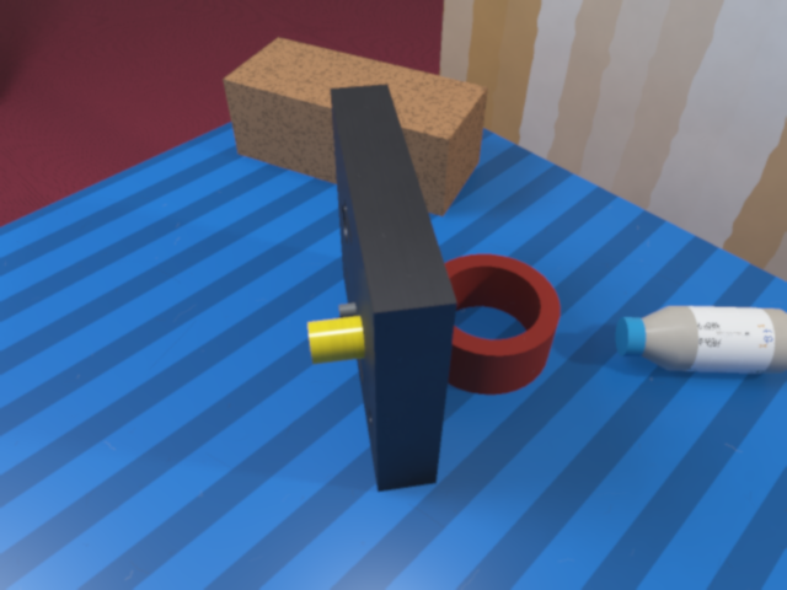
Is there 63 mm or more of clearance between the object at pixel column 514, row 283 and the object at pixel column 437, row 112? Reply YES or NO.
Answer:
YES.
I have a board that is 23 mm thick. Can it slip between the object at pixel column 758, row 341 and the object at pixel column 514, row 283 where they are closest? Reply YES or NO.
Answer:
YES.
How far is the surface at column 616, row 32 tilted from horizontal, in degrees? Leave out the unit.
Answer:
90
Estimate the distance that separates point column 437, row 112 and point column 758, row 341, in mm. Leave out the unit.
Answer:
327
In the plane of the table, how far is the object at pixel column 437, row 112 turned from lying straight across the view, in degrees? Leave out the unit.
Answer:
26
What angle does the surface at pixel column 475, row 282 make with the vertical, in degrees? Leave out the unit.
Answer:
0
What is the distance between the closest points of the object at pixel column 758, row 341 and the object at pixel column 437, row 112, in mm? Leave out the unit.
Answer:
201
